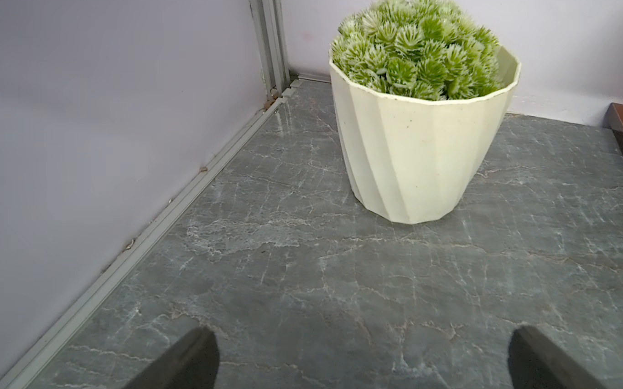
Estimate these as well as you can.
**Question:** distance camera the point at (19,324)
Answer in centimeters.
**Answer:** Around 26.1 cm.

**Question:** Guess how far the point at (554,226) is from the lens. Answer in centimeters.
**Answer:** The point at (554,226) sits about 24.0 cm away.

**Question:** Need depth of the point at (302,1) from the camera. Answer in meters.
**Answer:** The camera is 0.414 m from the point at (302,1).

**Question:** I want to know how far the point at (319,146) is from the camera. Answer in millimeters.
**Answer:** The depth is 342 mm.

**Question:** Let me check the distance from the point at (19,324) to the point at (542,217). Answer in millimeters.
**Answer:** Looks like 414 mm.

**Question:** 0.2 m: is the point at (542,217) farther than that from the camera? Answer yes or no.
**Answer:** yes

